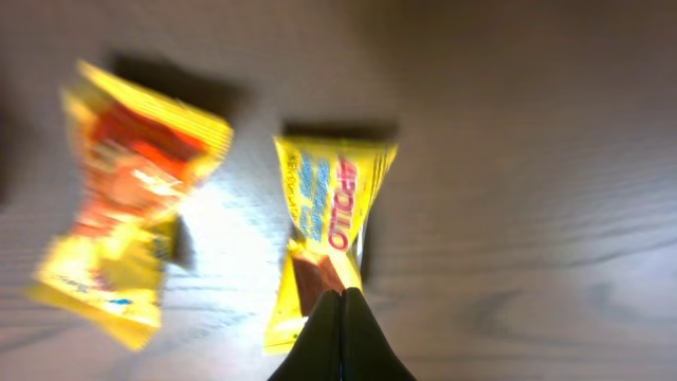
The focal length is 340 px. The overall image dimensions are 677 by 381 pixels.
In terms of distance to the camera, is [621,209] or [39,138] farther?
[621,209]

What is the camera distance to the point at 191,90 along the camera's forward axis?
0.513 ft

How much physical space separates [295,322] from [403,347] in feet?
0.293

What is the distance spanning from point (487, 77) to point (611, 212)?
112 millimetres

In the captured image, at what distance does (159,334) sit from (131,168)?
0.126 m

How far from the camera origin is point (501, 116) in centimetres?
16.9

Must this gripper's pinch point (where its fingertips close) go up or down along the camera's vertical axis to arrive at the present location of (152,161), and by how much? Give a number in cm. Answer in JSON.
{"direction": "up", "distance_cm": 4.6}

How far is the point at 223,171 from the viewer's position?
17.2 cm

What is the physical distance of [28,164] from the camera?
0.165 m

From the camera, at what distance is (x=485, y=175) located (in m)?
0.180

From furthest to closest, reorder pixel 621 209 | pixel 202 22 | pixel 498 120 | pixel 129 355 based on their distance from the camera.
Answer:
pixel 129 355
pixel 621 209
pixel 498 120
pixel 202 22

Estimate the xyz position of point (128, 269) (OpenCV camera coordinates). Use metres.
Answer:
(-0.093, 0.036, 0.153)

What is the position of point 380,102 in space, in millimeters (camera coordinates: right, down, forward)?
(21, -41, 163)

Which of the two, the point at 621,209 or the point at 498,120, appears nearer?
the point at 498,120

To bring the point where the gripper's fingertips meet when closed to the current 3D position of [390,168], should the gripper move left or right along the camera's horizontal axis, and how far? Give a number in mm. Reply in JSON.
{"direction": "right", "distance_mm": 29}

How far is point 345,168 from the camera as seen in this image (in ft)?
0.485

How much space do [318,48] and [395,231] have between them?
0.102 meters

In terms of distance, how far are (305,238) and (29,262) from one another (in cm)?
15.6

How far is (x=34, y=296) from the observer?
0.633 feet

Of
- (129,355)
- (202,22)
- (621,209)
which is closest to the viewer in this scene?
(202,22)

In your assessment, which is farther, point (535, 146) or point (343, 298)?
point (535, 146)

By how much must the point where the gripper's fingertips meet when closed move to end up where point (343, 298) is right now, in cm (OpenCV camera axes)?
(0.2, -0.7, -0.8)

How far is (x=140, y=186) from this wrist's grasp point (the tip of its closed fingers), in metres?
0.094

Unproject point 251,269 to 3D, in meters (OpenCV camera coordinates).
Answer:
(-0.047, 0.046, 0.194)

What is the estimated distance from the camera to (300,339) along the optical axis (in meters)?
0.065

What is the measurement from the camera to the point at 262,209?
0.592 feet

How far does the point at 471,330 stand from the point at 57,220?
24.7 centimetres
